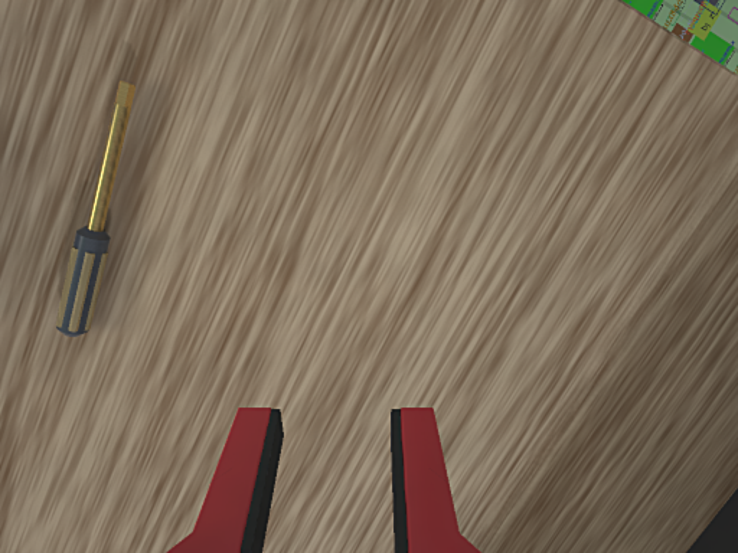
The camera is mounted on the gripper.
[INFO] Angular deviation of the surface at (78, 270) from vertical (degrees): 83°
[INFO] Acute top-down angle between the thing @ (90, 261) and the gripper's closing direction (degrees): 69°
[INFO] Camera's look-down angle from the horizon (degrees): 72°
